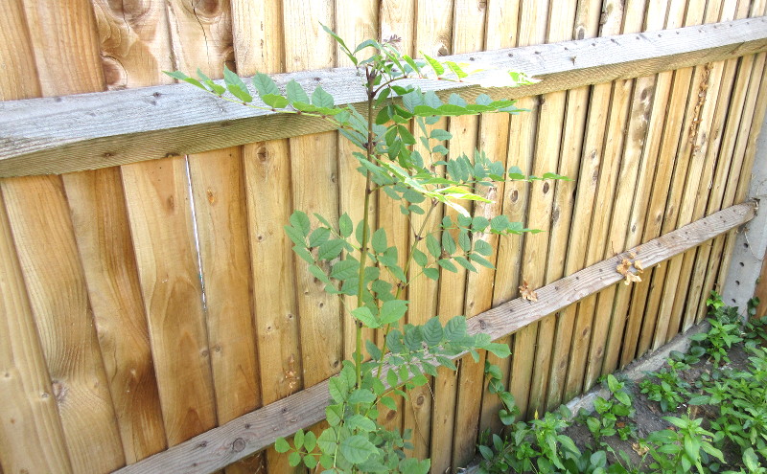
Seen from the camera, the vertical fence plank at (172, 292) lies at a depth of 6 feet.
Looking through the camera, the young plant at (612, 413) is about 10 feet away.
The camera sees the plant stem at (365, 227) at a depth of 6 feet.
